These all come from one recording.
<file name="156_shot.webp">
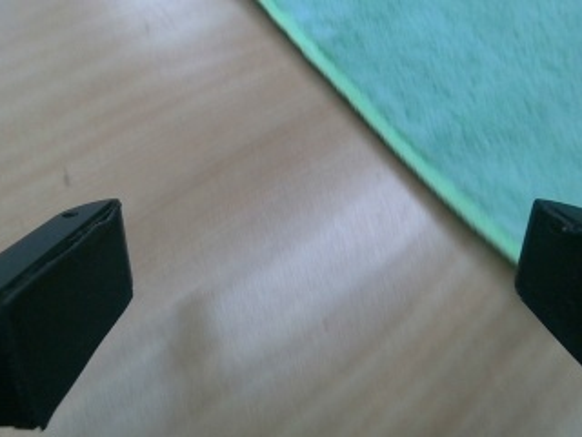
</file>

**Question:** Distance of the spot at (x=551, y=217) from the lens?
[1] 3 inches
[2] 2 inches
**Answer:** 1

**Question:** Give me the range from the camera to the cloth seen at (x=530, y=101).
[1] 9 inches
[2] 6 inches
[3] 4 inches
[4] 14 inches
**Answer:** 2

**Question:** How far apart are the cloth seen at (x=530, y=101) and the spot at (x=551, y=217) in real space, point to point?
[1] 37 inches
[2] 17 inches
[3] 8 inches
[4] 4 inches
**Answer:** 4

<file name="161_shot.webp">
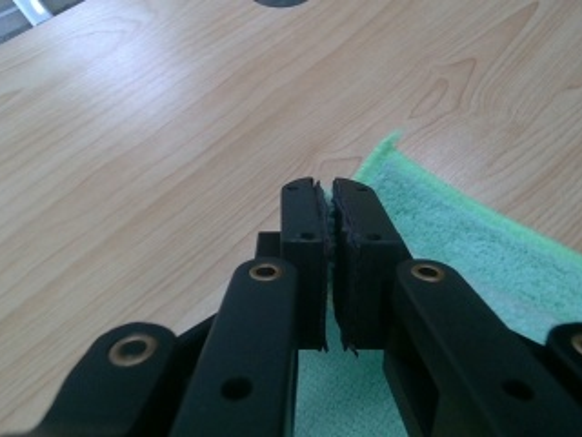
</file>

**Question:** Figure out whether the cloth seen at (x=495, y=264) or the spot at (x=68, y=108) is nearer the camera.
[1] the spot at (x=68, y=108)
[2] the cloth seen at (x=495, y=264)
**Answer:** 2

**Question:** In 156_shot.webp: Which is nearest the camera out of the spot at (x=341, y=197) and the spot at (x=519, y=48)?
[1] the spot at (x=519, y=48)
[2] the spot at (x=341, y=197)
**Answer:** 2

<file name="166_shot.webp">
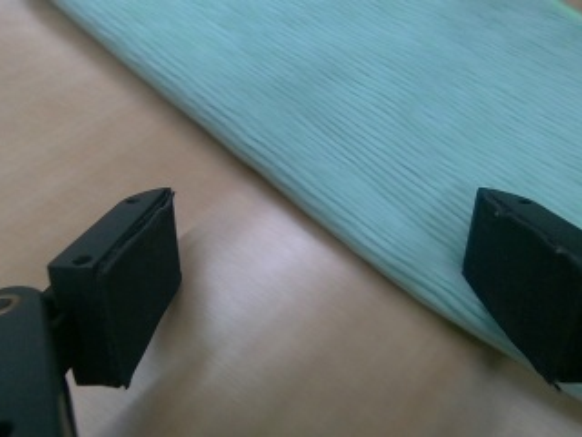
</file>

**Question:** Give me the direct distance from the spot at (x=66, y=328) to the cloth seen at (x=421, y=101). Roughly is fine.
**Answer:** 5 inches.

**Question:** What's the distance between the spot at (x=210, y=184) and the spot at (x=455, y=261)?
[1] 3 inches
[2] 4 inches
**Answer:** 1

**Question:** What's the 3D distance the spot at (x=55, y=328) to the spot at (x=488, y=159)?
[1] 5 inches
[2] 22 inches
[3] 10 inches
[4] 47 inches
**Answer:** 1

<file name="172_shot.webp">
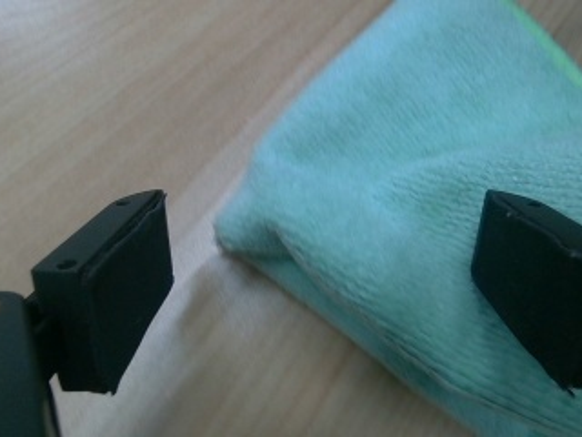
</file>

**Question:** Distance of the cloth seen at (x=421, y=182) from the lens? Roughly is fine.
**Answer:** 4 inches.

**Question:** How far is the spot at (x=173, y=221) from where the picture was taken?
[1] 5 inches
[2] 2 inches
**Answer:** 1

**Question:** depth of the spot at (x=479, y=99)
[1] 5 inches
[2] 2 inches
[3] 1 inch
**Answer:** 1

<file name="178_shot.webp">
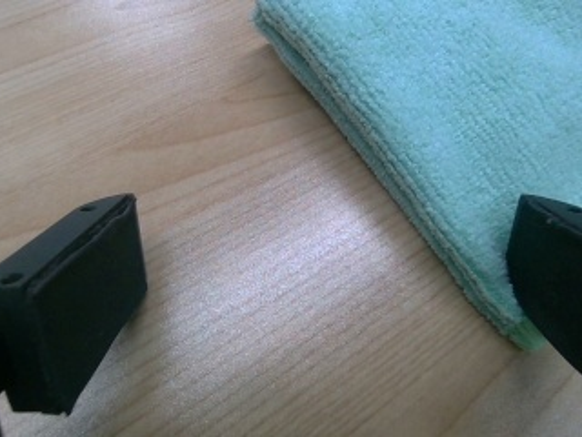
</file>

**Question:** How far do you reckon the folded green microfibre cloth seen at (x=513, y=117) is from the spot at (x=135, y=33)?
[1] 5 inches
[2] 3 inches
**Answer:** 1

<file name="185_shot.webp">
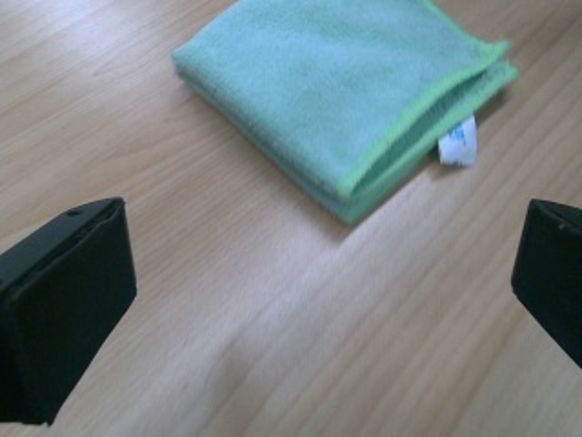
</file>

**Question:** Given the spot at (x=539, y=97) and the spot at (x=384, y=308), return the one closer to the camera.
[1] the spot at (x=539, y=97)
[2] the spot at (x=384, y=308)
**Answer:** 2

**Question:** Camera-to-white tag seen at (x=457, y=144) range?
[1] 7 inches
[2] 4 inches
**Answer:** 1

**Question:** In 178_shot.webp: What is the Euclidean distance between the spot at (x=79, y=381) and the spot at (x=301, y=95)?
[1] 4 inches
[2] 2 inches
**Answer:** 1

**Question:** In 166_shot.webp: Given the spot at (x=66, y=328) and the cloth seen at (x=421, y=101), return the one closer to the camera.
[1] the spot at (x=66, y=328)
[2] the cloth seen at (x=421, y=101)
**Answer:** 1

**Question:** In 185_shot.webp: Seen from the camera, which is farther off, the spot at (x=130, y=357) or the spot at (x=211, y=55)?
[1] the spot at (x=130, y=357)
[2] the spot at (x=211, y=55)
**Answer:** 2

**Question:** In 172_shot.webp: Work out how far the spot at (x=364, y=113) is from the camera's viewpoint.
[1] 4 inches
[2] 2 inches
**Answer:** 1

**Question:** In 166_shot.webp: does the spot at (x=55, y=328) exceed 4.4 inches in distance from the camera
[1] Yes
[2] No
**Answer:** 2

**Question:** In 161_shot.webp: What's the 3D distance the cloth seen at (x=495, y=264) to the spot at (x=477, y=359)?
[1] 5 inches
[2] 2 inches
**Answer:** 1

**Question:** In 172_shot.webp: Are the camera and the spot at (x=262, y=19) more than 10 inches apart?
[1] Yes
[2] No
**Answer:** 2

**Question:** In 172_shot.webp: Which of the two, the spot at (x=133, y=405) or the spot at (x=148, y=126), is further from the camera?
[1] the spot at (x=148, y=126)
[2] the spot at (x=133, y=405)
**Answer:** 1

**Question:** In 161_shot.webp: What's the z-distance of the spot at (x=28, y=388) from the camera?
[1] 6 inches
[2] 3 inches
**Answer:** 1

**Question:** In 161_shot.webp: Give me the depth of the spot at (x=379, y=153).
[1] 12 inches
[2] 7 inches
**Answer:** 2

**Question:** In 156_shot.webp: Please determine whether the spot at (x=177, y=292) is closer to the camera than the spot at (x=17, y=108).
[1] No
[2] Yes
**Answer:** 2

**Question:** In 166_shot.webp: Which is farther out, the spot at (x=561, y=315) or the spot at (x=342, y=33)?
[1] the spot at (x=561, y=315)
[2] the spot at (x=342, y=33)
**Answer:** 2

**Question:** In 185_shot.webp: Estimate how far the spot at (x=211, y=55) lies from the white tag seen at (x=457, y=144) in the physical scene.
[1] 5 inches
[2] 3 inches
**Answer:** 1

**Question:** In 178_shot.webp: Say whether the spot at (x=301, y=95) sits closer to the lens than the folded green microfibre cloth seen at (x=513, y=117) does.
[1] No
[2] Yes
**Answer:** 1

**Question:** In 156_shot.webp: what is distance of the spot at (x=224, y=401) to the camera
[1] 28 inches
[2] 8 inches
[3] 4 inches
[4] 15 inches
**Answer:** 3

